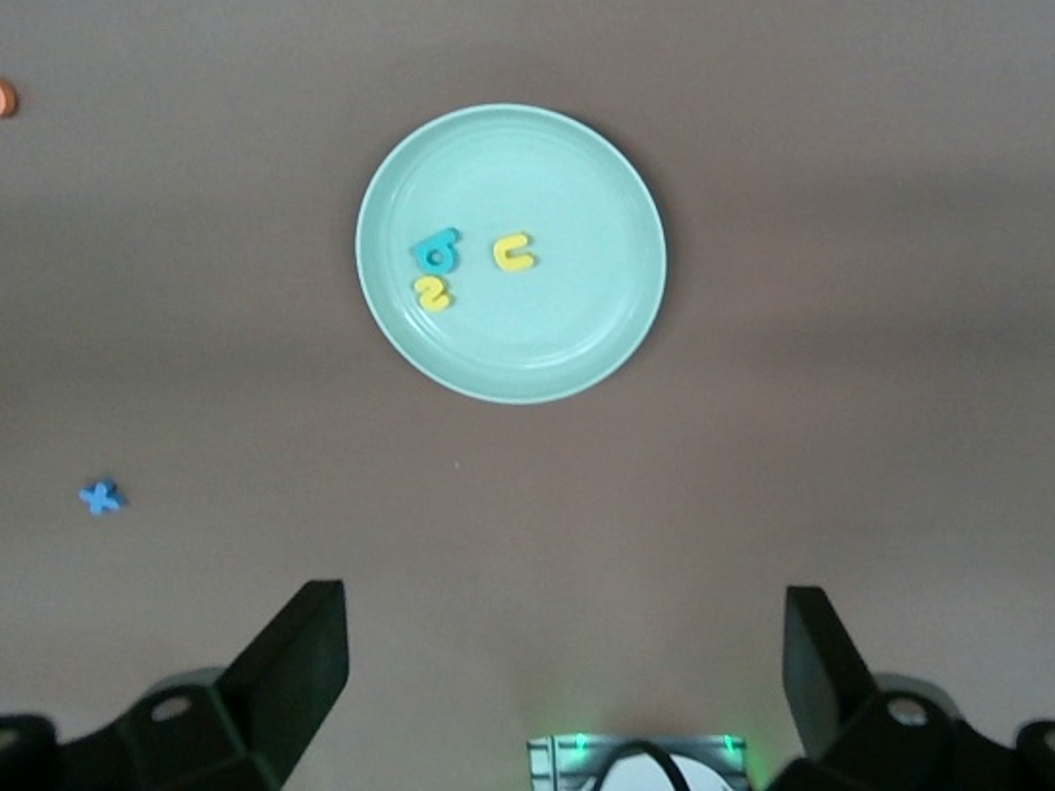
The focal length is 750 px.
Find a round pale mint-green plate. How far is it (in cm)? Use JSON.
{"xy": [537, 332], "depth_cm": 51.8}
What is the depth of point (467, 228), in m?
0.49
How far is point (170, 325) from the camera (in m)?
0.53
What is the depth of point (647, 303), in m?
0.49
